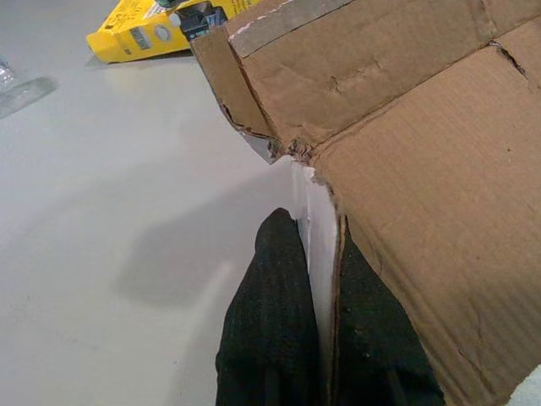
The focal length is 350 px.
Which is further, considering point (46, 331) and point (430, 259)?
point (46, 331)

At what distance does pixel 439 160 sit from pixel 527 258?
42 mm

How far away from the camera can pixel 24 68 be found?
1.081 ft

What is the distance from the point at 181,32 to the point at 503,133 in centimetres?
25.0

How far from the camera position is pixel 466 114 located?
13.1 cm

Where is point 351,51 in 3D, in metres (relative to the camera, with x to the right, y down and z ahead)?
(0.030, -0.058, 0.128)

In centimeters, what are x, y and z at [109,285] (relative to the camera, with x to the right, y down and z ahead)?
(-7.2, 3.5, 15.0)

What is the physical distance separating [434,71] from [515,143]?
4.1cm

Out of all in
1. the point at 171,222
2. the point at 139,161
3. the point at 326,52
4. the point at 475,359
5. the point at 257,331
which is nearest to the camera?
the point at 257,331

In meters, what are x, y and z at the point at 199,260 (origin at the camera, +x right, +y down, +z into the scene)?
(-0.032, 0.025, 0.152)

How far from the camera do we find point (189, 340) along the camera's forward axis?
0.423ft

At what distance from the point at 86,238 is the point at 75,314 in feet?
0.136

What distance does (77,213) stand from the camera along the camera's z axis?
18.4 cm

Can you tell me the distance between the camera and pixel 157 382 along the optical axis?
0.120m

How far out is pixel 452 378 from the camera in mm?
96

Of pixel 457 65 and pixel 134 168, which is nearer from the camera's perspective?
pixel 457 65

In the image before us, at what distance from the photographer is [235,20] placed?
0.114 m

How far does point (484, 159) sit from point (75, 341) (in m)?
0.171

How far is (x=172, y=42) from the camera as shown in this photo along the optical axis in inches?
11.30

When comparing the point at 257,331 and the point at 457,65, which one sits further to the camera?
the point at 457,65

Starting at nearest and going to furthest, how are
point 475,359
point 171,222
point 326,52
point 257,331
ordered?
point 257,331, point 475,359, point 326,52, point 171,222

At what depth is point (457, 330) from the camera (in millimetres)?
100

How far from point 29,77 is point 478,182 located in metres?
0.373
